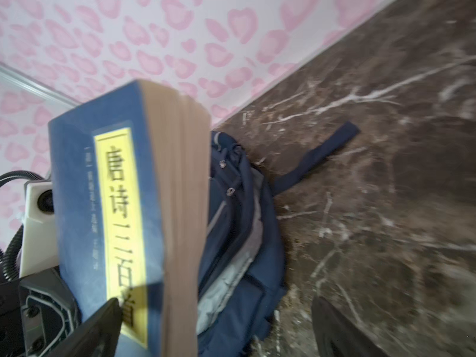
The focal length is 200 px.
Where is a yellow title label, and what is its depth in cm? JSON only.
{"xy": [114, 146], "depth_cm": 9.0}
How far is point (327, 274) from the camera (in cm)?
23.0
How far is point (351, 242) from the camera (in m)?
0.221
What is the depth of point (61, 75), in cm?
65.9
